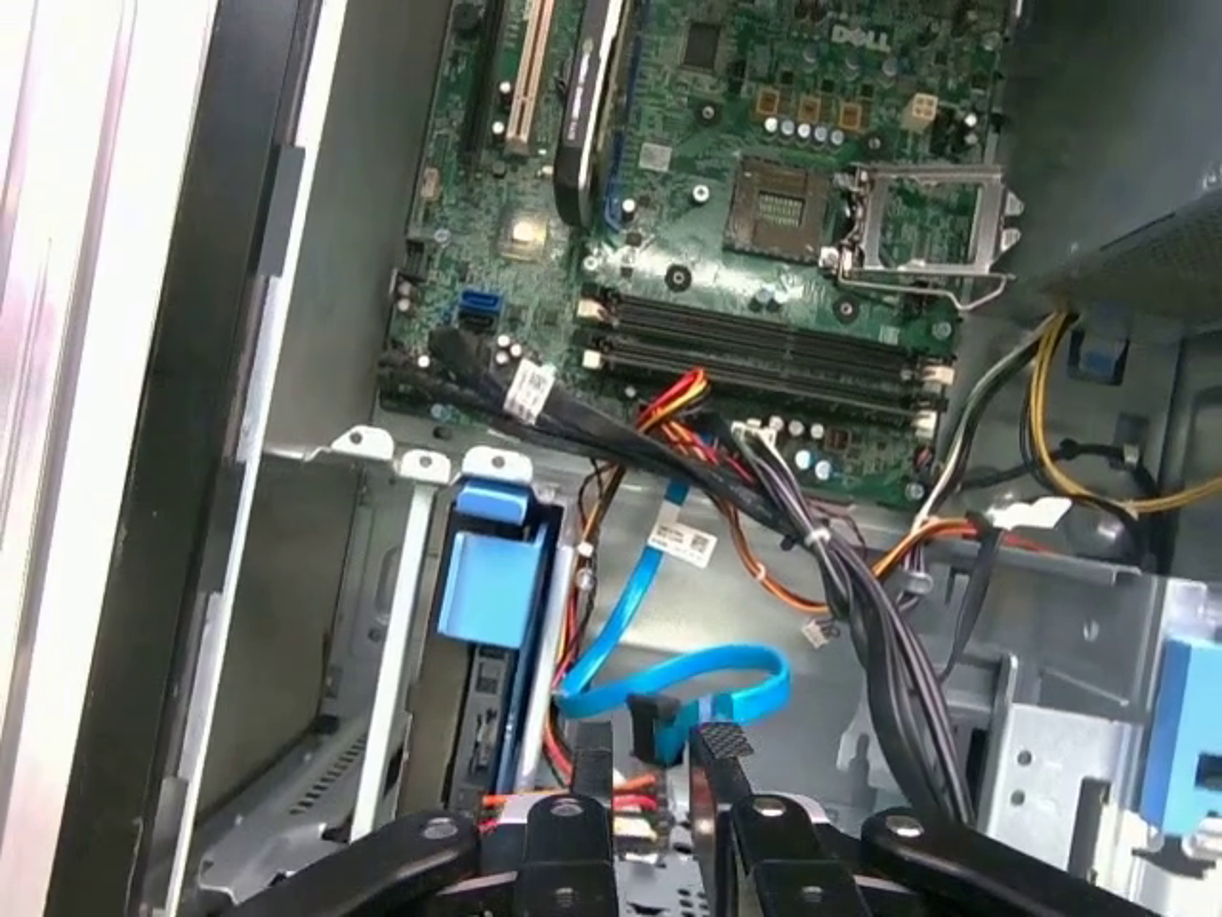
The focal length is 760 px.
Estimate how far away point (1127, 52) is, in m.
0.258
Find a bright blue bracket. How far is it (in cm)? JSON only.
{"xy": [1180, 788], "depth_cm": 17.6}
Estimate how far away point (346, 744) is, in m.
0.295
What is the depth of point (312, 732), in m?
0.315
